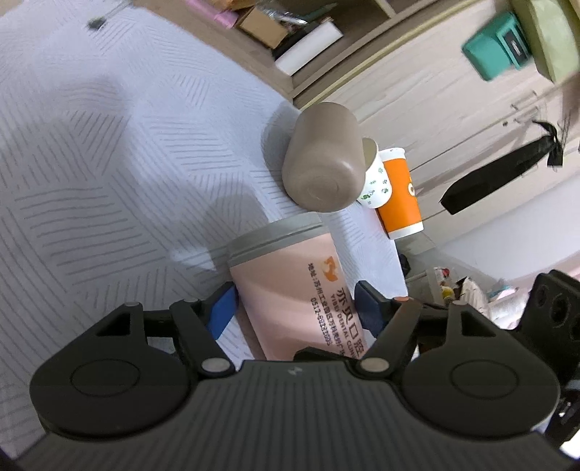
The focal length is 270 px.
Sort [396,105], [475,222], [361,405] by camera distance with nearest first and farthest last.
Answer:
[361,405], [396,105], [475,222]

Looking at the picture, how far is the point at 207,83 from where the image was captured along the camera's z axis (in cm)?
22.5

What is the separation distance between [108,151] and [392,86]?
1.922 ft

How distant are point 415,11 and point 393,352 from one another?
650mm

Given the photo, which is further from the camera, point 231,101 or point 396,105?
point 396,105

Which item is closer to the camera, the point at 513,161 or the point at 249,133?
the point at 249,133

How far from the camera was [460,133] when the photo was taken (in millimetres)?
637

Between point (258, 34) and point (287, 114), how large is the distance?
40.8cm

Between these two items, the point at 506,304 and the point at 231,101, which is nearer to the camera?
the point at 231,101

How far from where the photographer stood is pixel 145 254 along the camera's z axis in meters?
0.13

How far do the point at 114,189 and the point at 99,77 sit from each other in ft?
0.30

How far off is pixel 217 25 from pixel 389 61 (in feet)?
1.28

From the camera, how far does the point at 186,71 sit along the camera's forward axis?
0.679 feet

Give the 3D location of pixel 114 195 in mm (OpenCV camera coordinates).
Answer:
(-98, -15, 124)

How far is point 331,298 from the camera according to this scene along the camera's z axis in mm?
131

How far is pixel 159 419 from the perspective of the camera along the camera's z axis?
3.9 cm

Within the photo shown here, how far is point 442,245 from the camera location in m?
1.35

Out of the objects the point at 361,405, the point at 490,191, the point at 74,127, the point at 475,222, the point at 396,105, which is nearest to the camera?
the point at 361,405

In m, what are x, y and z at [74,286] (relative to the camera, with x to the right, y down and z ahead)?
(-0.099, 0.028, 0.091)

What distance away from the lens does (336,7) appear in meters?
0.60

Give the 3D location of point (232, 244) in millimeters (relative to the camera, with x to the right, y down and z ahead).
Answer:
(-31, 11, 137)

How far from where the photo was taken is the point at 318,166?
214 millimetres

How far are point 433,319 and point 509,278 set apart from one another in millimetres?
1448
